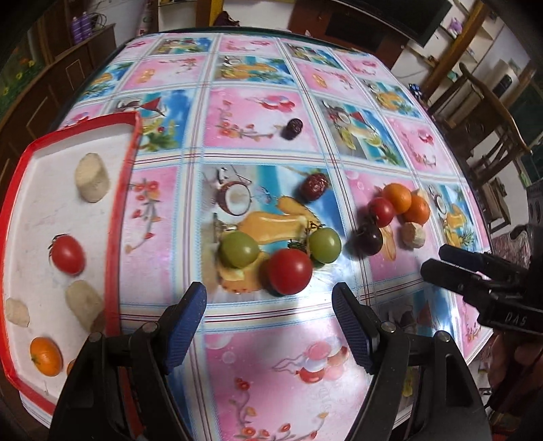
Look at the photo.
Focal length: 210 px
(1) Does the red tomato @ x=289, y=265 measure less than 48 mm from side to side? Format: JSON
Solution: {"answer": true}
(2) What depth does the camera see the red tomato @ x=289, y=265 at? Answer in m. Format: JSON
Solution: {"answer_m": 0.132}
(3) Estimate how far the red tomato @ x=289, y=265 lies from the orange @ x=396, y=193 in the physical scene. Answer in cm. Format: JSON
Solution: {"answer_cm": 13.8}
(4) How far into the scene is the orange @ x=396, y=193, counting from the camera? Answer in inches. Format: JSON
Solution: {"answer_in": 7.1}
